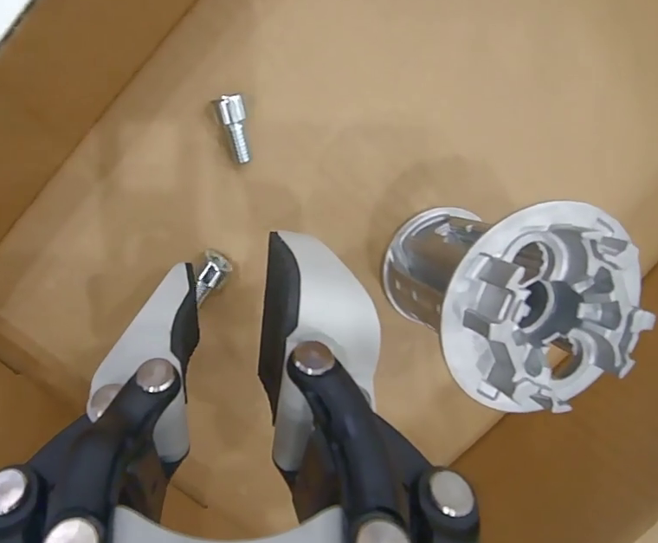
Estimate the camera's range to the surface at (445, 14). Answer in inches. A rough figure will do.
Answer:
approx. 6 in
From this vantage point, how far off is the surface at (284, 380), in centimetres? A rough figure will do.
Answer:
approx. 9 cm
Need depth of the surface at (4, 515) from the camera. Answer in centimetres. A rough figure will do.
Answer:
approx. 6 cm
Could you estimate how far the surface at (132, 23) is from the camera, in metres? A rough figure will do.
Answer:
approx. 0.09 m
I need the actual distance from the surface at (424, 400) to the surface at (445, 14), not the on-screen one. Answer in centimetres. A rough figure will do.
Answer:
approx. 15 cm
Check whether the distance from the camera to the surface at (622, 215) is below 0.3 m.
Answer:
yes
